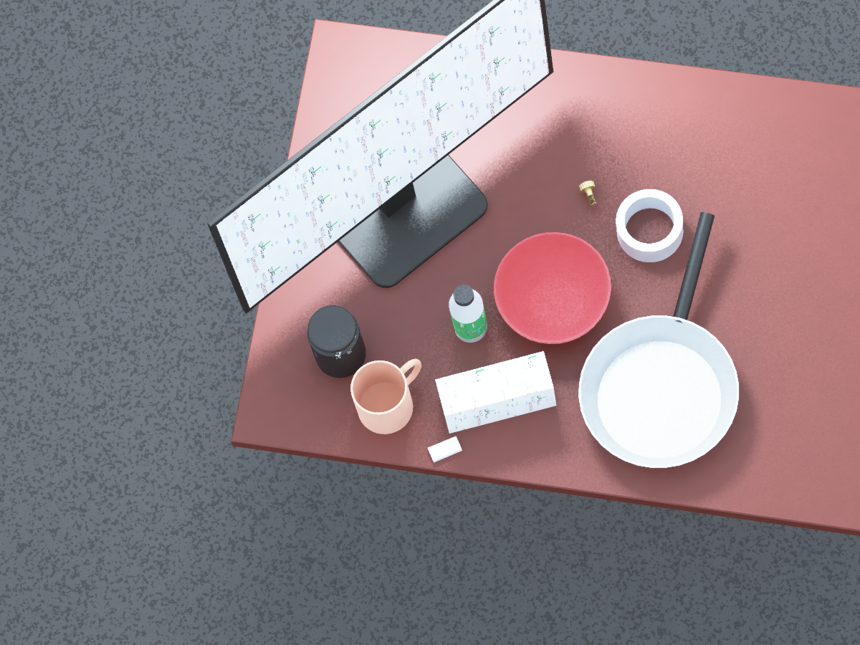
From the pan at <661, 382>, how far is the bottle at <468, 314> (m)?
0.32m.

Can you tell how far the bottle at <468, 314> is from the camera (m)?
5.04m.

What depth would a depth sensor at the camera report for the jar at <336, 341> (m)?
5.03m.

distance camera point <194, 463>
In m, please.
5.85m.

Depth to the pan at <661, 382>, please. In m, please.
5.10m.

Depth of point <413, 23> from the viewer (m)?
6.09m.

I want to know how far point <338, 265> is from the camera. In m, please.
5.21m.

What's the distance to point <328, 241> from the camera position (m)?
5.10m.

